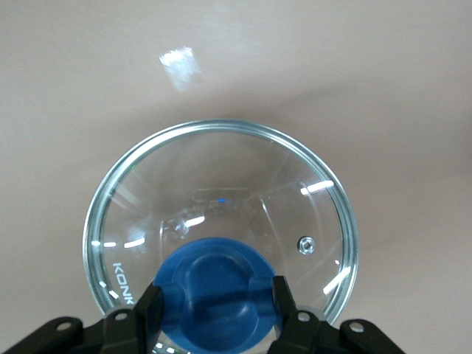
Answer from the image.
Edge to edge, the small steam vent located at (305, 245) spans 17 mm.
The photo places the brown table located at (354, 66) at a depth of 244 mm.
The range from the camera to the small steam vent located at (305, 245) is 259 mm.
